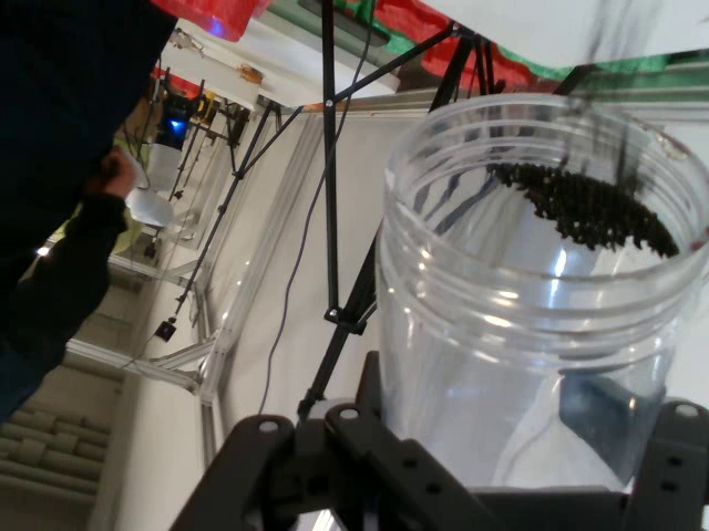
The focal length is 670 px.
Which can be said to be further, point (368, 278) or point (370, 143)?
point (370, 143)

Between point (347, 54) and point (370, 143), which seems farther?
point (370, 143)

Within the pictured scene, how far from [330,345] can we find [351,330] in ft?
0.231

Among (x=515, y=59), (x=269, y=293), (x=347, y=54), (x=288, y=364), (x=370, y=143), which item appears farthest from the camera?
(x=269, y=293)

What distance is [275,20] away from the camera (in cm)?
125.5

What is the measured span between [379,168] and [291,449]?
69.67 inches

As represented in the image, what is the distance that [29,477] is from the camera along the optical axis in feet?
17.859

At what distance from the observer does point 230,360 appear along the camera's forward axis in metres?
3.468

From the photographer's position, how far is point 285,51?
1.432 metres

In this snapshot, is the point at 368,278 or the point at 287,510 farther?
the point at 368,278

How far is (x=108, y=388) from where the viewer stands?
19.674ft

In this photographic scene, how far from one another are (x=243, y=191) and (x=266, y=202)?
2.206 ft

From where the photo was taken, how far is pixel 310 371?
7.315 ft

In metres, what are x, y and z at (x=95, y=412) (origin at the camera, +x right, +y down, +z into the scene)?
(-2.264, 1.272, 5.934)

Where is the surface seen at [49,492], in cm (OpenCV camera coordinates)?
(-242.0, 179.7, 537.7)

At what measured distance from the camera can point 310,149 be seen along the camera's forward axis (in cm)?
305.9

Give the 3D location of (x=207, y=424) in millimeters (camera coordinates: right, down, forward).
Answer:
(-783, 843, 3611)

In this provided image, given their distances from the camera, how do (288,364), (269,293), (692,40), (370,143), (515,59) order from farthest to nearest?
(269,293) → (288,364) → (370,143) → (515,59) → (692,40)

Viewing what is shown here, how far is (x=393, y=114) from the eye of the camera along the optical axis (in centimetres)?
178.6

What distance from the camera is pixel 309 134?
122.69 inches

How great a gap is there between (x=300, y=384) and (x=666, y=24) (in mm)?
1891

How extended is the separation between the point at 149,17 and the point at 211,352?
10.004 feet
